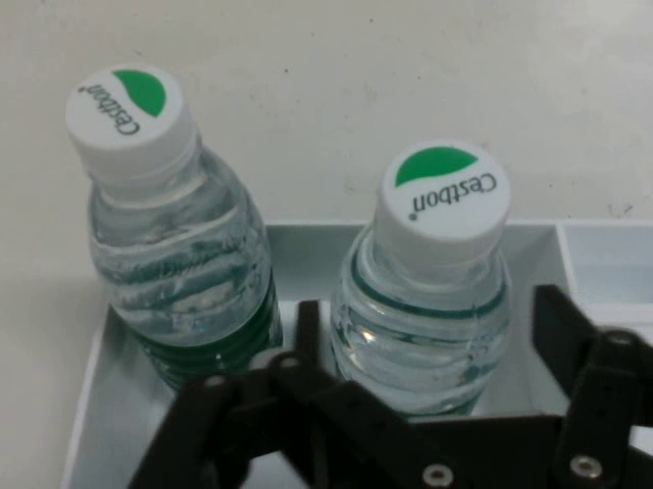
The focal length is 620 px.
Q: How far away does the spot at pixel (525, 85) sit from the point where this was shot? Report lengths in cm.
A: approximately 43.0 cm
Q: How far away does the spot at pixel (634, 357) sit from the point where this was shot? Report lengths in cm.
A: approximately 13.9 cm
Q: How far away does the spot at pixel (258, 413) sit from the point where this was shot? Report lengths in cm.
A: approximately 13.2 cm
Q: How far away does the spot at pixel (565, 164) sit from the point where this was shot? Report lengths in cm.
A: approximately 39.2 cm
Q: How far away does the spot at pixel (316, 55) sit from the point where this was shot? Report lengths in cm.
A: approximately 44.9 cm
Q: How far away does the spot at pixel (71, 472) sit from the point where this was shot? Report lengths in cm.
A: approximately 21.9 cm
